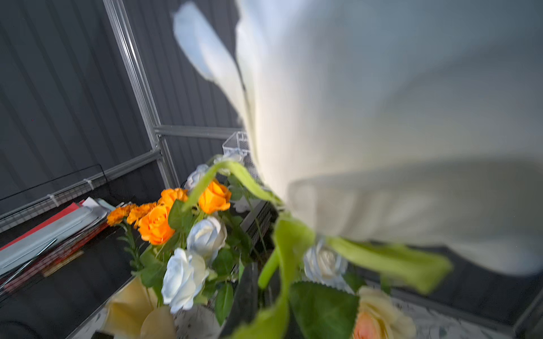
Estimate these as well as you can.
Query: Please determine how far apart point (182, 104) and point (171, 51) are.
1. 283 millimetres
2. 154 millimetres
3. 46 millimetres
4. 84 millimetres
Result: 2. 154 millimetres
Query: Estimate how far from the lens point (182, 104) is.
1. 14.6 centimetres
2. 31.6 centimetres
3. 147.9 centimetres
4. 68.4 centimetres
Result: 4. 68.4 centimetres
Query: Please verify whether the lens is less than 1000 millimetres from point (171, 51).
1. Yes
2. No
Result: 1. Yes
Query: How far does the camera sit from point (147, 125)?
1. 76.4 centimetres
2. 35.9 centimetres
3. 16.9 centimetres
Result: 1. 76.4 centimetres
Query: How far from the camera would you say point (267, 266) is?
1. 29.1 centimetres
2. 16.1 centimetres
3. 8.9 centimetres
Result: 3. 8.9 centimetres
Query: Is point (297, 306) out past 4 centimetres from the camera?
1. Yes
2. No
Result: 1. Yes
